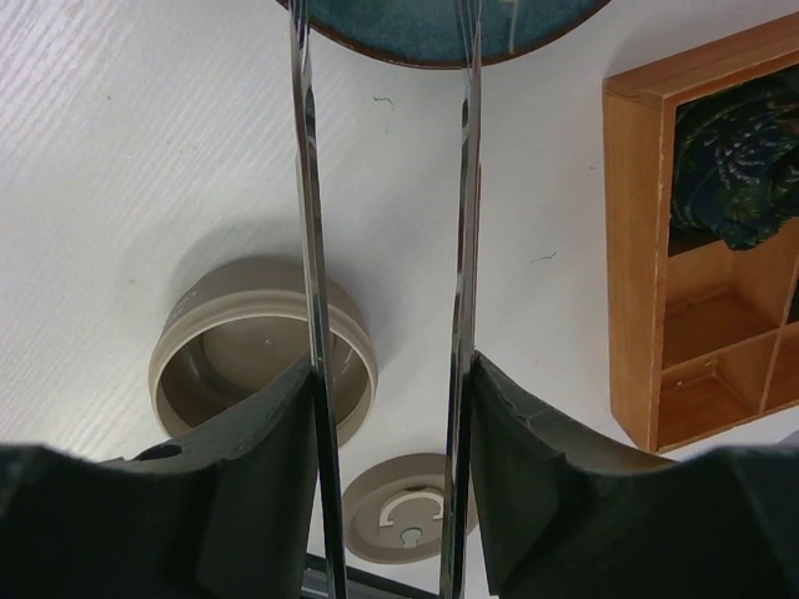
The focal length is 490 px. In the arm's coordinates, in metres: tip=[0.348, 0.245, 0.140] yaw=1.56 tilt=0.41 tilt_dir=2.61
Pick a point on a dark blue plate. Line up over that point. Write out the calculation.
Dark blue plate: pixel (403, 31)
Going straight down, the gripper lands at: (342, 210)
Error right in the image ≈ 0.027 m
Error up in the image ≈ 0.084 m
Image right, in the arm's axes = (cos(yaw), sin(yaw)) = (cos(1.56), sin(1.56)) = (0.011, 1.000)
Image up, in the arm's axes = (-sin(yaw), cos(yaw)) = (-1.000, 0.011)
Move = error right × image right + error up × image up = 0.027 × (0.011, 1.000) + 0.084 × (-1.000, 0.011) = (-0.084, 0.028) m
New position = tip + move = (0.348, 0.245) + (-0.084, 0.028) = (0.264, 0.273) m
Distance to move = √((-0.084)² + 0.028²) = 0.089 m
Lined up before moving (within 0.02 m)? 0.089 ≥ 0.02, so no
